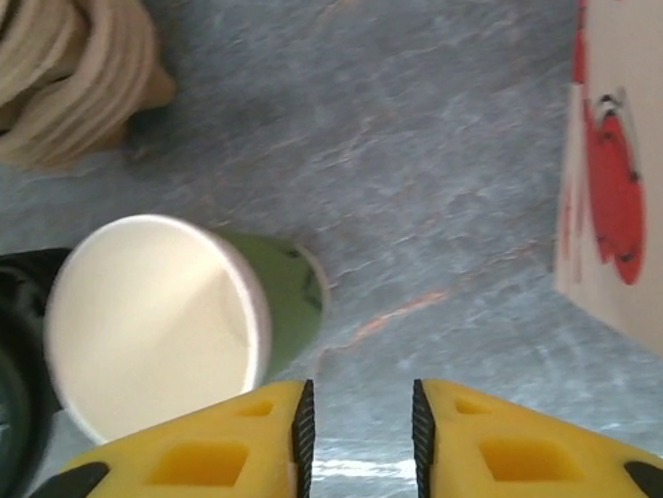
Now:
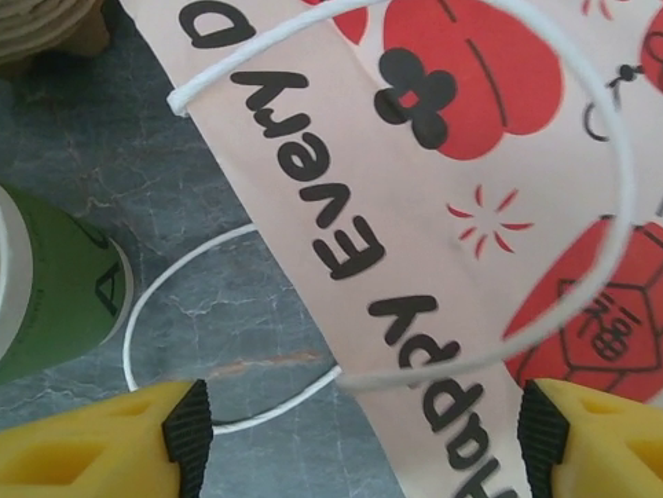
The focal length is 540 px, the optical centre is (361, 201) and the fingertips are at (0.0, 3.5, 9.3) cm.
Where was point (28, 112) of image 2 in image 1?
[140, 168]
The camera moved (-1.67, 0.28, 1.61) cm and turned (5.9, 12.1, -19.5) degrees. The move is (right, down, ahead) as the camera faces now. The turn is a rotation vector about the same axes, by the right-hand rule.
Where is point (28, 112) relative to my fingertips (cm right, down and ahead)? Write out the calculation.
Match in image 1: (140, 168)
Lens distortion: small, but there's too little parallax to triangulate reliably
Depth: about 27.6 cm
Right of the camera: about -17.3 cm
Down from the camera: about -4.6 cm
From the fingertips = (right, down, depth) - fingertips = (-17.3, -4.6, 27.6) - (0.0, 3.5, 9.3) = (-17.3, -8.1, 18.3) cm
Would the fingertips close on that exact spot? no
